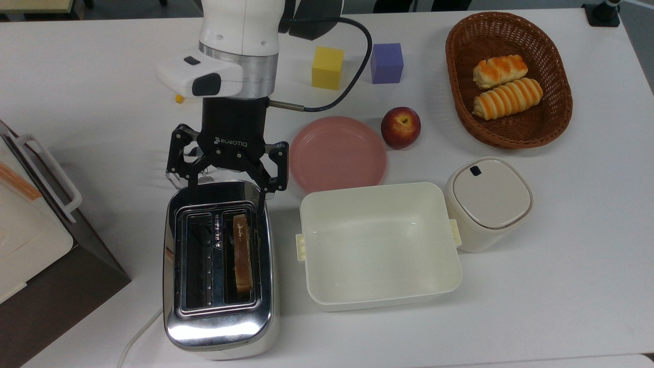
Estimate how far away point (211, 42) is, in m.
0.485
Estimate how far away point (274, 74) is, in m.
0.516
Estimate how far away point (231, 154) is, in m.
0.561
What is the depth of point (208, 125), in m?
0.527
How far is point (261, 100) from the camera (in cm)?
53.0
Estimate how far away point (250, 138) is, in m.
0.534
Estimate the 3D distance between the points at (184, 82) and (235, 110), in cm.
7.2
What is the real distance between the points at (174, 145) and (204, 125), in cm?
5.3
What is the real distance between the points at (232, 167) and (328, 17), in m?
0.220
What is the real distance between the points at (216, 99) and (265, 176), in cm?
12.9
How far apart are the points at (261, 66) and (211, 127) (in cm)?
9.4
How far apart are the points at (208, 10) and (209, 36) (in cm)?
2.5
